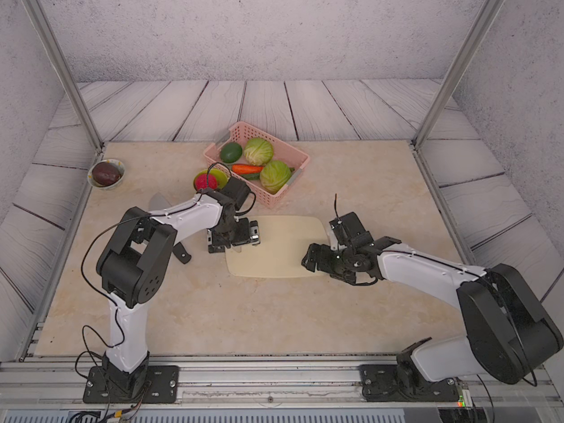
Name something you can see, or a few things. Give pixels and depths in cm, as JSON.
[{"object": "dark brown fruit", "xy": [104, 173], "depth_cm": 106.5}, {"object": "patterned ceramic bowl", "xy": [119, 164], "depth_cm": 111.8}, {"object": "orange carrot", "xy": [238, 168], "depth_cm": 112.0}, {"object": "aluminium front rail", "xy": [270, 385], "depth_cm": 75.6}, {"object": "dark green avocado", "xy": [230, 152], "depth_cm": 115.0}]
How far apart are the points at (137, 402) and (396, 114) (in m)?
1.12
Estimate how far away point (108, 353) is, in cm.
62.9
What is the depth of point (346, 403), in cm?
72.9
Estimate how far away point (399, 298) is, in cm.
87.5
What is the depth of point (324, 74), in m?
1.06
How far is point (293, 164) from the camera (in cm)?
114.0
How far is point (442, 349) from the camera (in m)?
0.56
